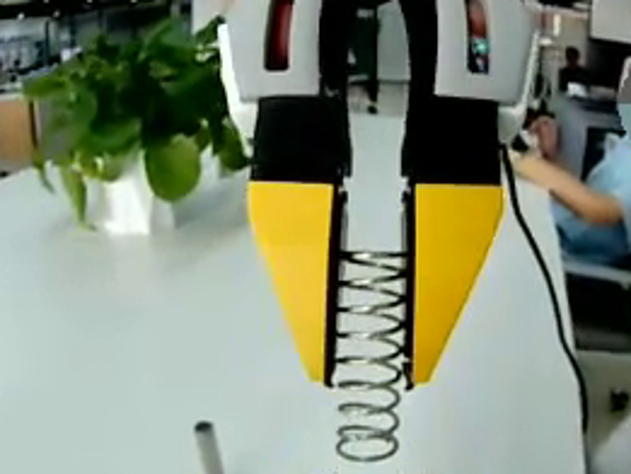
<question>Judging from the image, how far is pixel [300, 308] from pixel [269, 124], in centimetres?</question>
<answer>4.3 cm</answer>
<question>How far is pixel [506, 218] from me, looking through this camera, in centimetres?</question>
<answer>77.2 cm</answer>
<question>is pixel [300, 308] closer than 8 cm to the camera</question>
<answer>no</answer>
